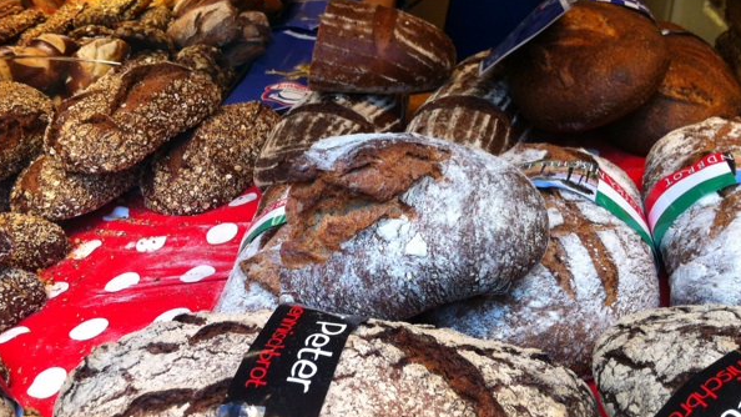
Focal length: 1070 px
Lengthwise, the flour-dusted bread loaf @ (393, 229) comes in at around 10.5 inches.
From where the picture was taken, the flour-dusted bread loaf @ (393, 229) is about 35.5 inches away.
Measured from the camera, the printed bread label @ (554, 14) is 46.7 inches away.
